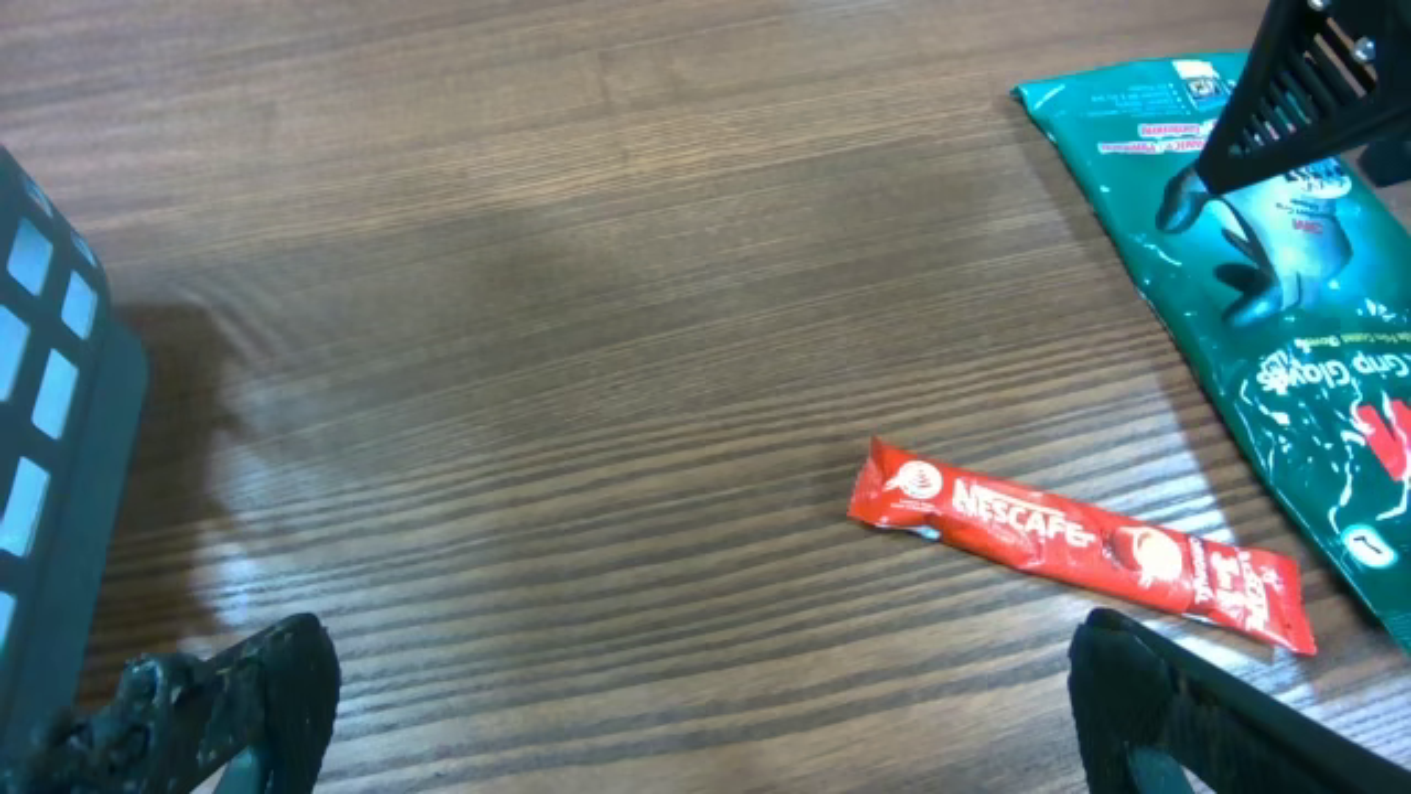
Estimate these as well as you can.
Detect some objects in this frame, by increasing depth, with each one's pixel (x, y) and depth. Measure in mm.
gray plastic basket: [73, 380], 220 mm
red Nescafe coffee stick: [1253, 592], 239 mm
green glove packet: [1288, 298], 290 mm

